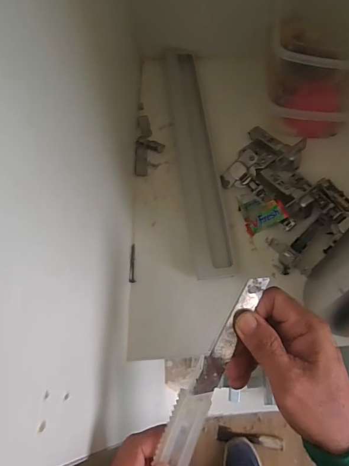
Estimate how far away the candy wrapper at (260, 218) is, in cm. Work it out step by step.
Edge pixels: (245, 225), (284, 207)
Real span ≈ 5.5 cm
Span in pixels = √((284 − 245)² + (225 − 207)²) = 43 px
Focal length ≈ 360 px
Depth = focal length × real span / span in pixels = 360 × 5.5 / 43 = 46.0 cm
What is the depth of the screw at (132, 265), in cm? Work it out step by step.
Edge pixels: (132, 244), (132, 283)
Real span ≈ 4.8 cm
Span in pixels = 283 − 244 = 39 px
Depth = focal length × real span / span in pixels = 360 × 4.8 / 39 = 44.3 cm
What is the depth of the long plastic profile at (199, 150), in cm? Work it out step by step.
Edge pixels: (173, 48), (217, 278)
Real span ≈ 33.2 cm
Span in pixels = √((217 − 173)² + (278 − 48)²) = 234 px
Depth = focal length × real span / span in pixels = 360 × 33.2 / 234 = 51.1 cm
